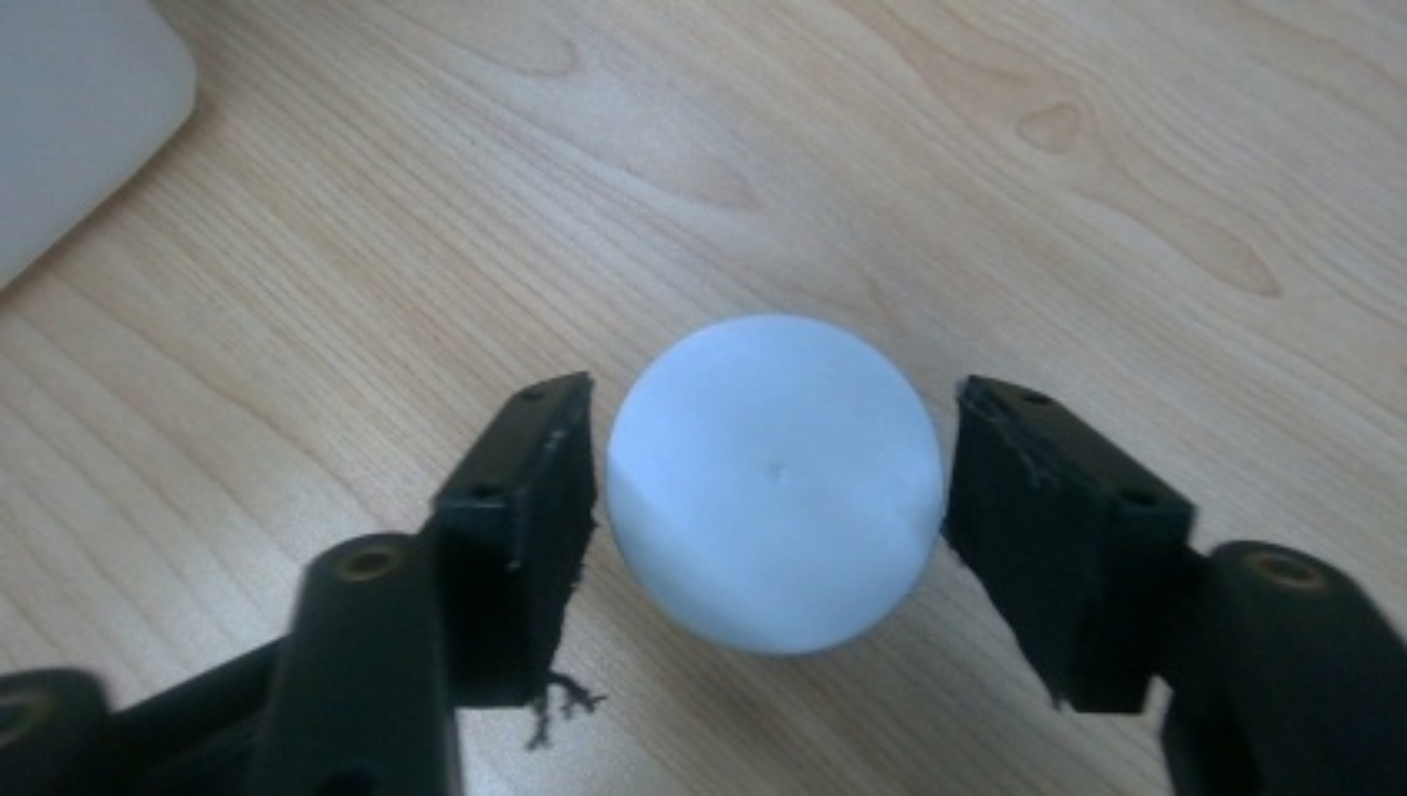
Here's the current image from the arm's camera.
From the image, the width of the ball near (x=771, y=548) is estimated at 1.3 inches.
